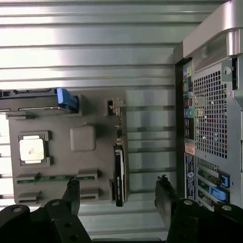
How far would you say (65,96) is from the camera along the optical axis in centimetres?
21.3

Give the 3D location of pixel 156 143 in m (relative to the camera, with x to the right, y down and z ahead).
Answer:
(0.066, 0.041, 0.386)

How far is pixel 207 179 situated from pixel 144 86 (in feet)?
0.627

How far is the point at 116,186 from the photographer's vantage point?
0.988ft

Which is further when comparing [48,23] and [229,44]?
[48,23]

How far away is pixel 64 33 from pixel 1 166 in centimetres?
28.0

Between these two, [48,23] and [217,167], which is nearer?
[217,167]

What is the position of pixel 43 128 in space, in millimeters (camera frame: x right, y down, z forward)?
(-143, 14, 359)

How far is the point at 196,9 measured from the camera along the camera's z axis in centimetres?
38.6

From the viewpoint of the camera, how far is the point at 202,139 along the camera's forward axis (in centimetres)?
30.7

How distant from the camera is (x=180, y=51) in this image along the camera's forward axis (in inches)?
13.46

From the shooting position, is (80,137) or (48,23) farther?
(48,23)

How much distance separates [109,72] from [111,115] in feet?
0.266

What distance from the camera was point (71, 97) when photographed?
0.262 meters

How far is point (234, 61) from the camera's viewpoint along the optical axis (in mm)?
237

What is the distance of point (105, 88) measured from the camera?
37.6 cm

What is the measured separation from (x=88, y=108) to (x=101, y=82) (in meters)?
0.055

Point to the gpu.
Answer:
(119, 167)
